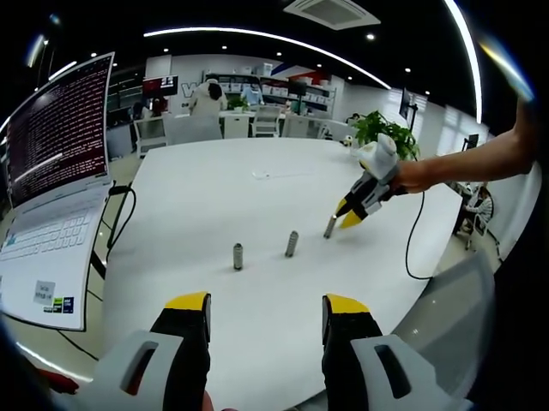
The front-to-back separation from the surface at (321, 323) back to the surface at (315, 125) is 2.870 metres.
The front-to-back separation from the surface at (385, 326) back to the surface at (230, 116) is 2.378 metres.
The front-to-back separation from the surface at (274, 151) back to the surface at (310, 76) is 4.215 metres.
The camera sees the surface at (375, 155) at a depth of 0.266 metres.
